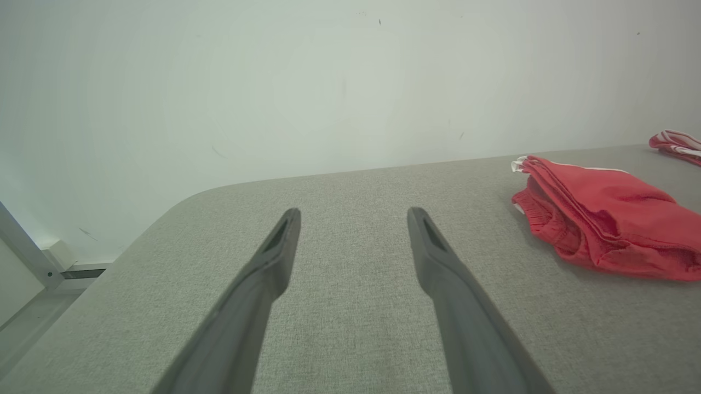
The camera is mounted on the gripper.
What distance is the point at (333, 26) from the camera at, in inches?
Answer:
Roughly 21.5 in from the viewpoint.
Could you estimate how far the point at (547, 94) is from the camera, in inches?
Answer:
24.3 in.
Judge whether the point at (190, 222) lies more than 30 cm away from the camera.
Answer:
Yes.
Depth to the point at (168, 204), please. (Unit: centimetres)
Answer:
It's 72.9 cm away.
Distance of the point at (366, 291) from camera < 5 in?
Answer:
No.
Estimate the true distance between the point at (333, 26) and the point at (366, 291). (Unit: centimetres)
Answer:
About 55.1 cm, straight-line.
